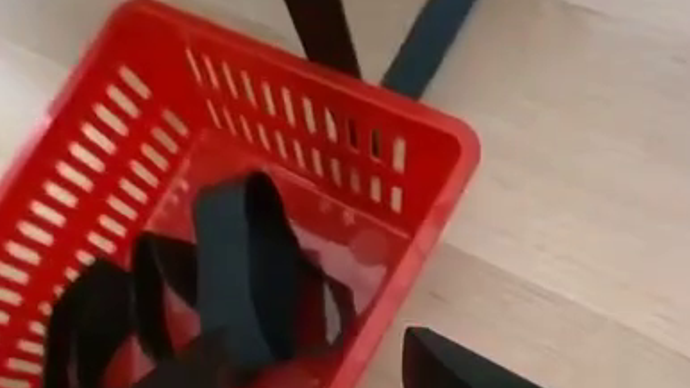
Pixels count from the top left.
- The red basket at pixel column 75, row 220: how far in front of the fingers, along the direction the hand points, in centimeters? A rough figure will do.
= 8
- how much left or right till im lined up with the red basket at pixel column 75, row 220
Give it in centimeters. A rough figure will do. Count right as positive.
= -7
